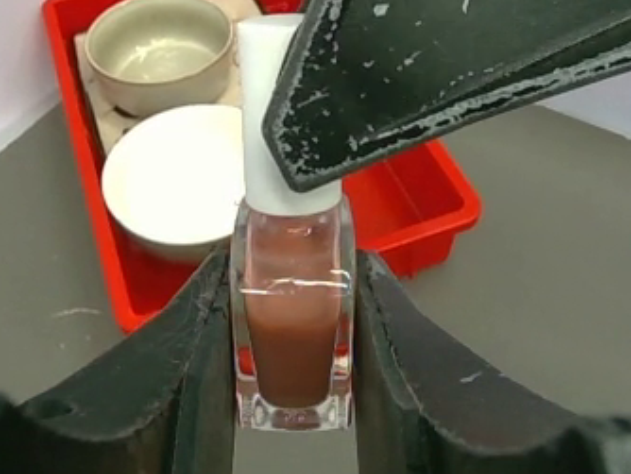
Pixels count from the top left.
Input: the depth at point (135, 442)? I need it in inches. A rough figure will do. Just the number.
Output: 2
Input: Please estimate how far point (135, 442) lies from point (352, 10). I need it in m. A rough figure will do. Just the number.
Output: 0.07
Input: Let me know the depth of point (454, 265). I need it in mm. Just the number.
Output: 646
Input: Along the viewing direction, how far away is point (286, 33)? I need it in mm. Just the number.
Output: 107
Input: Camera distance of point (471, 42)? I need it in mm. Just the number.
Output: 105
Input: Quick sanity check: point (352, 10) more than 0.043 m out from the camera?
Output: Yes
